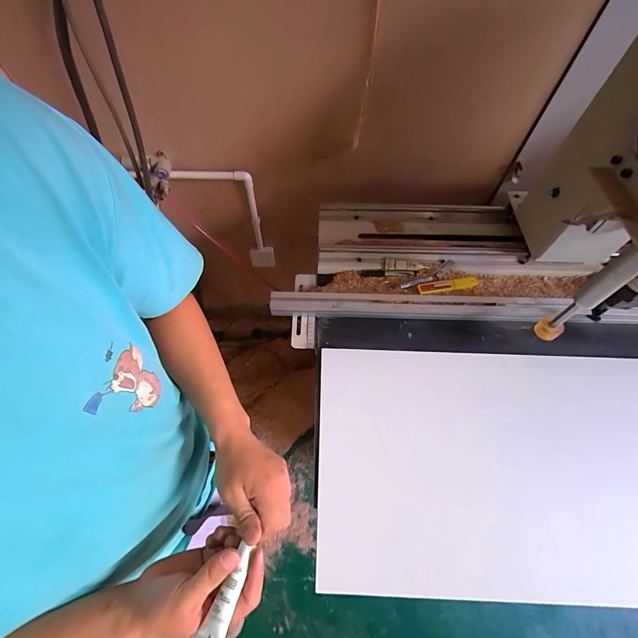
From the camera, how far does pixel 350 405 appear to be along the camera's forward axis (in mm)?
660

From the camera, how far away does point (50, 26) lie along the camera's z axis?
562 mm

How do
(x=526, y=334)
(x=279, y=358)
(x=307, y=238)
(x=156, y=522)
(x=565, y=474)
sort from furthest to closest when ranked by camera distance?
(x=279, y=358) > (x=307, y=238) > (x=526, y=334) > (x=565, y=474) > (x=156, y=522)

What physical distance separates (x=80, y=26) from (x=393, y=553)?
104.1cm

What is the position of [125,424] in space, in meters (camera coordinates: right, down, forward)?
(-0.177, 0.096, 0.293)

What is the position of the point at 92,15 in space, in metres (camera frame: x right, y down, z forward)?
(-0.385, -0.518, 0.532)

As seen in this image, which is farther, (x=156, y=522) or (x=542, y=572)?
(x=542, y=572)

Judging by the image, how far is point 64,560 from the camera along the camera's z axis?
27.1 centimetres

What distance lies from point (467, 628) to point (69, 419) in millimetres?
1454

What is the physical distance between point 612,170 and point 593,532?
1.930ft

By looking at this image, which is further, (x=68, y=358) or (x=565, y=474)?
(x=565, y=474)

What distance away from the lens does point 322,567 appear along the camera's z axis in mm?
515

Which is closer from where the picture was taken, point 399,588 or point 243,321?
point 399,588

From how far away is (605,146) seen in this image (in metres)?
0.65

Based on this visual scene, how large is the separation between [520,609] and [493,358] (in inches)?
44.27

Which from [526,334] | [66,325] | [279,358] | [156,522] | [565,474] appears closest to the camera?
[66,325]

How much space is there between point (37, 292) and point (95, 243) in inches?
2.10

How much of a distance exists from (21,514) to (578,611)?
175.7cm

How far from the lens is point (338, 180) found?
956 millimetres

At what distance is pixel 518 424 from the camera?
0.63 m

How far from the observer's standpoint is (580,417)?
2.051 feet

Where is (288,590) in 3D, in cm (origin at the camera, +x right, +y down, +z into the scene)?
(-10.7, 93.4, 113.0)

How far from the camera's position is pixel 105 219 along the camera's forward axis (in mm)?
239
